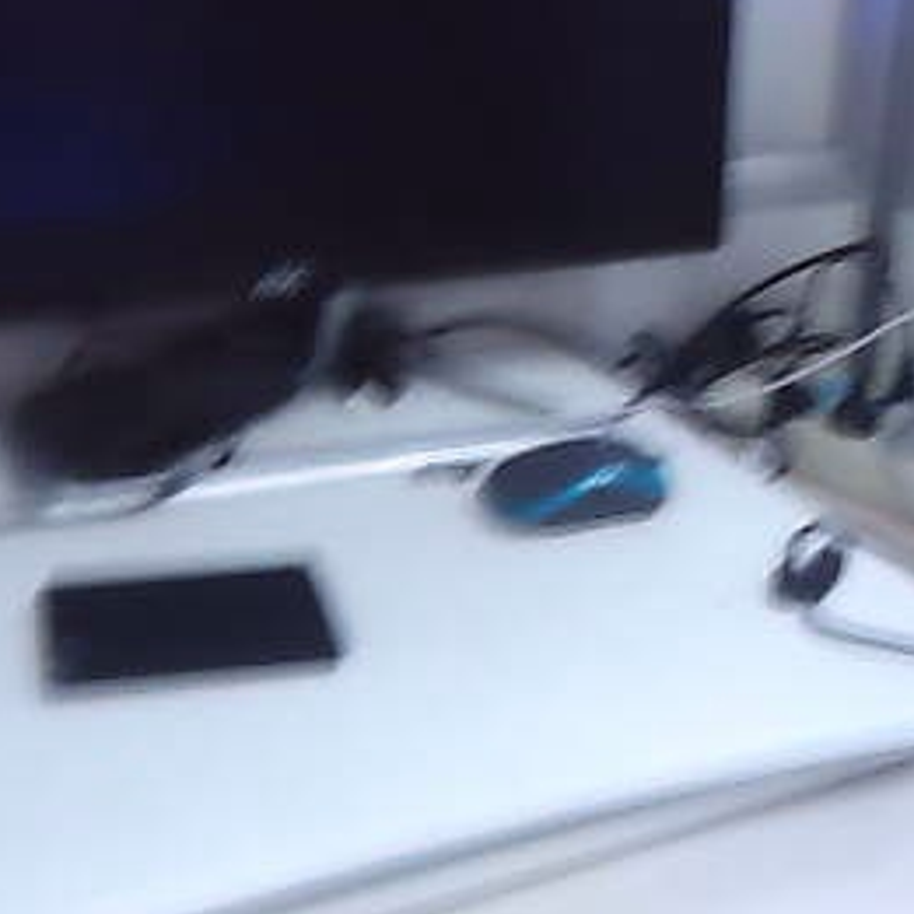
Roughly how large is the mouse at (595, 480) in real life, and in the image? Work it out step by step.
Actual size: about 9.5 cm
Endpoints: (481, 495), (665, 472)
Size in pixels = sqrt((665 - 481)^2 + (495 - 472)^2) = 185 px
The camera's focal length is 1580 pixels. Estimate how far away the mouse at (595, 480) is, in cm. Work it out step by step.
Distance from the camera = focal length * actual size / size in pixels = 1580 * 9.5 / 185 = 81.1 cm
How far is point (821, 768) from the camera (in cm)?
68.8
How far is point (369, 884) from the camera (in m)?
0.591
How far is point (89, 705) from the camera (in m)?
0.634
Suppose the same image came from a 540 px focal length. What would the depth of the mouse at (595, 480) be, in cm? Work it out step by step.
Distance from the camera = focal length * actual size / size in pixels = 540 * 9.5 / 185 = 27.7 cm
